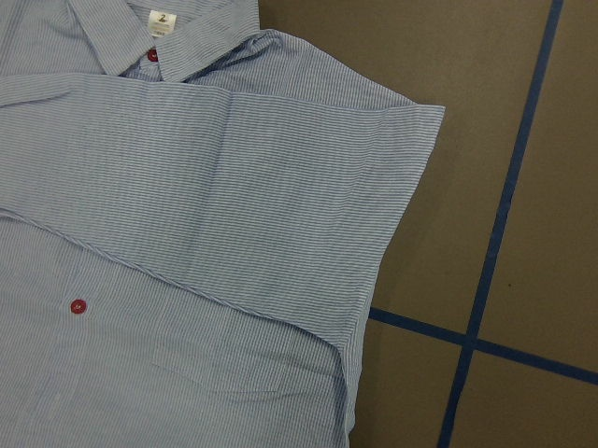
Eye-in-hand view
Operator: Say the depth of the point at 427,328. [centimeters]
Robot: Around 37.3 cm
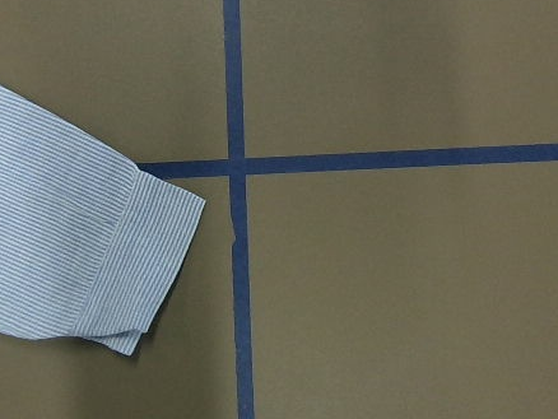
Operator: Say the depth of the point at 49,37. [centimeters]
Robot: Around 35.4 cm
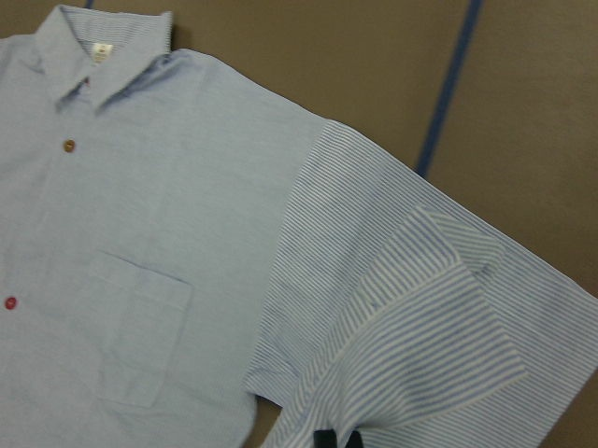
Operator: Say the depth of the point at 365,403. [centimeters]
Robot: Around 15.6 cm
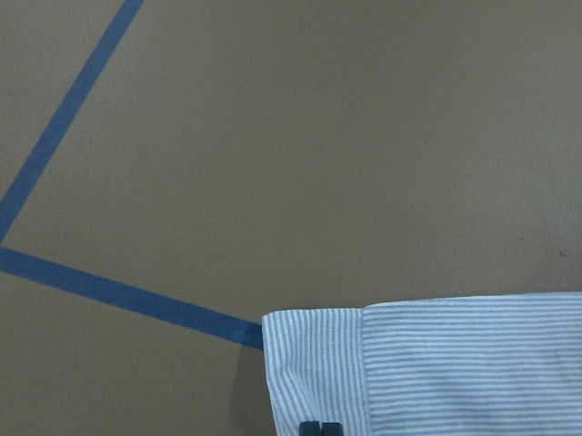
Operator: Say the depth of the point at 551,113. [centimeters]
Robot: Around 24.1 cm
